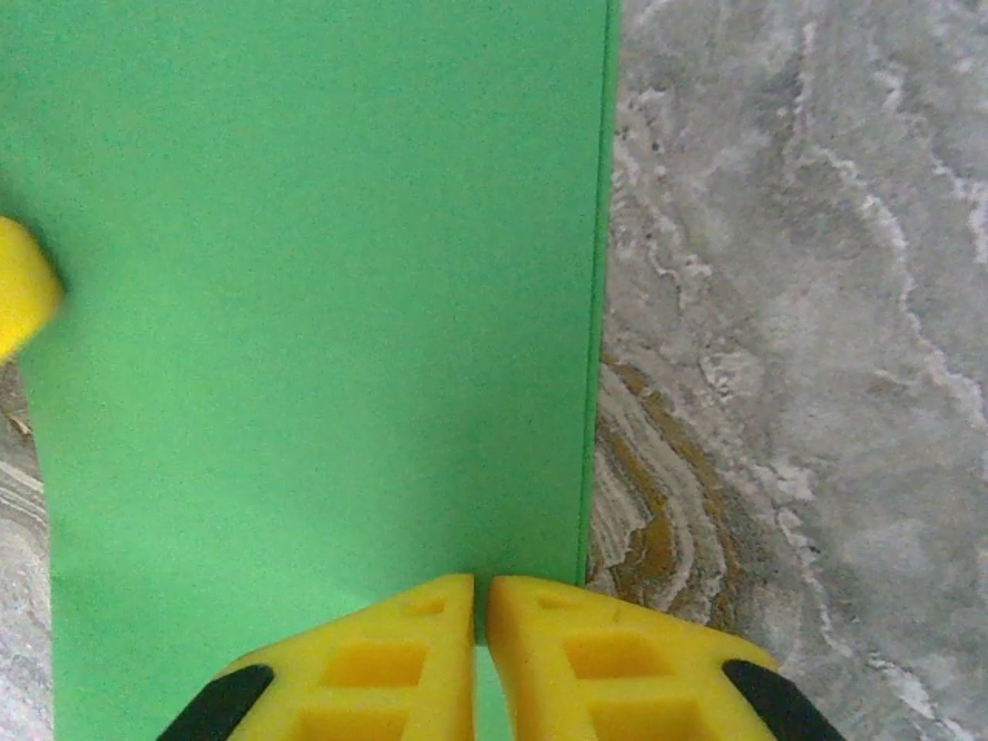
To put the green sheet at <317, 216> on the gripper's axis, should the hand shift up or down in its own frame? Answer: Up.
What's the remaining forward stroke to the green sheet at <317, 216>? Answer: 0.3 inches.
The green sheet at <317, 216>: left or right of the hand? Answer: Left.
